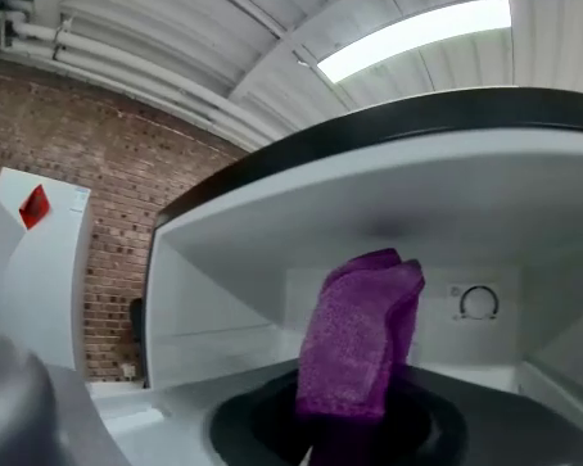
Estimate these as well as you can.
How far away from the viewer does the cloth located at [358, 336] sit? Approx. 7 cm.
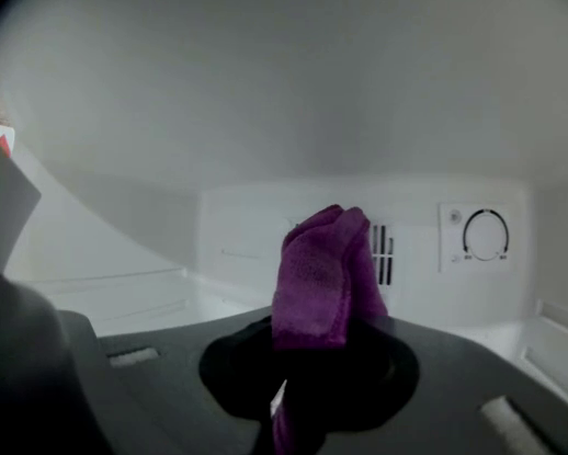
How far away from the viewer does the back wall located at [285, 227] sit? Approx. 14 cm.
